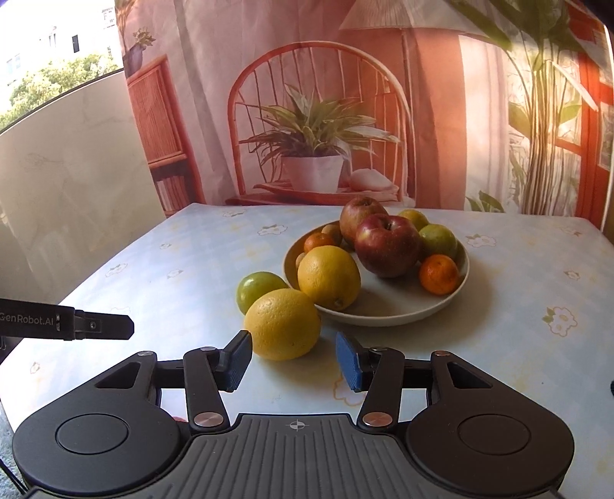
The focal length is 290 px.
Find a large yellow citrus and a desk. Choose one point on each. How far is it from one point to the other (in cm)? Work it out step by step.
Large yellow citrus: pixel (328, 276), depth ≈ 23.6 cm
Desk: pixel (517, 276), depth ≈ 24.7 cm
Offset across the image ≈ 22.0 cm
Depth offset = 24.7 - 23.6 = 1.1 cm
Total distance = √(offset across the image² + depth offset²) = √(22.0² + 1.1²) = 22.0 cm
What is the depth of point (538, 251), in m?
0.28
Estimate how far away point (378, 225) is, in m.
0.26
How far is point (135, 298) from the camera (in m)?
0.34
